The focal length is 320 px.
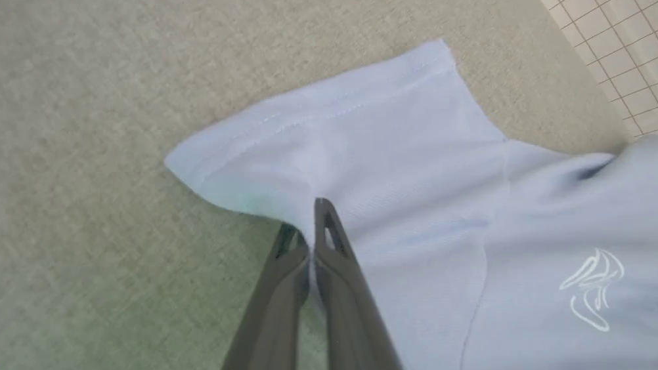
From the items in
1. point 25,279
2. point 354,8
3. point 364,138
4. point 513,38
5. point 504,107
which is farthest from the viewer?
point 513,38

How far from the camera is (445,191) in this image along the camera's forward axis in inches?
6.48

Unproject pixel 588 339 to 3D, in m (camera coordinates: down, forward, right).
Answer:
(0.086, 0.183, 0.143)

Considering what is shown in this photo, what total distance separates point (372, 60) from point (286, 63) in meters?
0.049

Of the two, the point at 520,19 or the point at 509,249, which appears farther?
the point at 520,19

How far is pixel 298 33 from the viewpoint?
157mm

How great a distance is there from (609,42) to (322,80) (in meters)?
0.831

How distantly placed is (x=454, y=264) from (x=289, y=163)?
90 mm

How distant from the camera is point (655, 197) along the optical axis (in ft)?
0.773

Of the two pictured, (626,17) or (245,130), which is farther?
(626,17)

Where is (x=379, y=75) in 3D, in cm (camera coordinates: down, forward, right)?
(-5.6, 16.6, 2.5)

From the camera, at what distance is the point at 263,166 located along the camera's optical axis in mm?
123

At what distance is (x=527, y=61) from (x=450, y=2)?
7.4 centimetres

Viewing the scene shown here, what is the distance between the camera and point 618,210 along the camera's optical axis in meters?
0.221

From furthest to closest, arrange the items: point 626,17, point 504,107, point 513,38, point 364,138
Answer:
point 626,17
point 513,38
point 504,107
point 364,138

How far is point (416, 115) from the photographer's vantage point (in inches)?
6.75

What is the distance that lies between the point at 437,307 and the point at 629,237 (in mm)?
174

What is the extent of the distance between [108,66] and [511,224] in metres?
0.206

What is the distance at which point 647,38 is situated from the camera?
0.650 m

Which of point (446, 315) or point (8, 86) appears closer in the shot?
point (8, 86)

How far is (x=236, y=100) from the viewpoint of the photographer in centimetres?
13.3

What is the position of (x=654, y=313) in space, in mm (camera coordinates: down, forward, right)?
(83, 213, 211)

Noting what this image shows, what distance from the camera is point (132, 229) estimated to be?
10.5 cm
